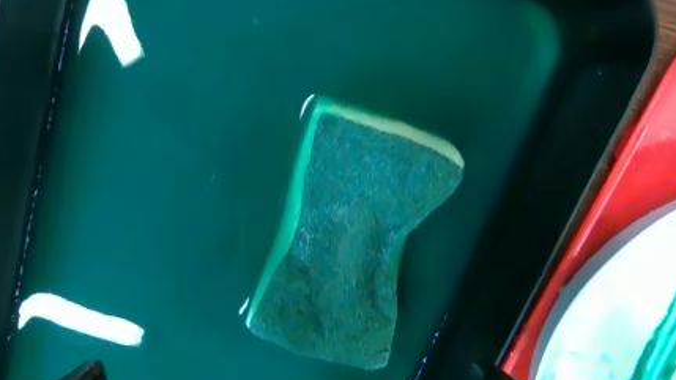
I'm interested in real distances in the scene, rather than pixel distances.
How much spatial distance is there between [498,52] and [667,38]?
0.07 meters

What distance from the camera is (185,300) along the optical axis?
207 millimetres

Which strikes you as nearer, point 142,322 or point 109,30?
point 109,30

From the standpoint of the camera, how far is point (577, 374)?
9.19 inches

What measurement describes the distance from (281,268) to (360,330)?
38mm

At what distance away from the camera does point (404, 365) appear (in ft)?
0.74

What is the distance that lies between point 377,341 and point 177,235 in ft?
0.29

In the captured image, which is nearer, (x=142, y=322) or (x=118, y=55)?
(x=118, y=55)

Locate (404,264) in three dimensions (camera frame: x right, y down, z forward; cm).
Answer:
(2.7, 3.1, 21.3)

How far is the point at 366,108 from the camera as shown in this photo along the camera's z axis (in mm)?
195

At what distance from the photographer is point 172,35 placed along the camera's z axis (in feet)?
0.59

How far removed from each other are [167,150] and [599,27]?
0.510 feet

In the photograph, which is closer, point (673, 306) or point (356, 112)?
point (356, 112)

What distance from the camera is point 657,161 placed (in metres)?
0.21

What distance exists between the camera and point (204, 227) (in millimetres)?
200

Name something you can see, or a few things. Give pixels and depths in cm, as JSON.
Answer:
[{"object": "sponge", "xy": [352, 229], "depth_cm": 17.8}, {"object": "red tray", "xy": [675, 144], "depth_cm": 21.2}, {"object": "dark green tray", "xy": [180, 111], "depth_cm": 18.7}]

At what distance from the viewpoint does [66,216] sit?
0.631 feet

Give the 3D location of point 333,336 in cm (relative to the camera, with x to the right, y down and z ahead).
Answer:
(-0.2, 5.5, 18.9)
